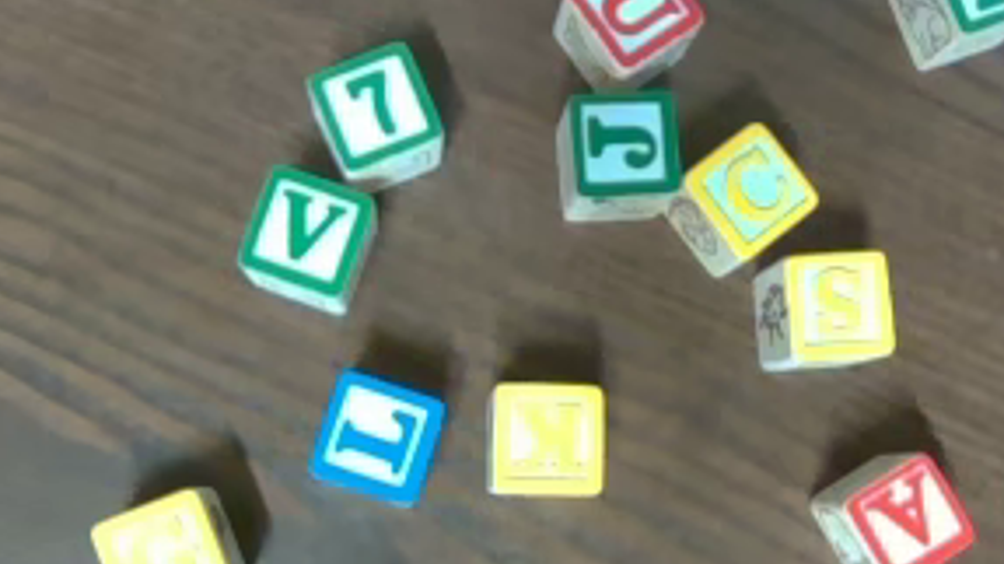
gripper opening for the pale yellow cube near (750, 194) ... 3.7 cm
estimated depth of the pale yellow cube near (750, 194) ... 32.0 cm
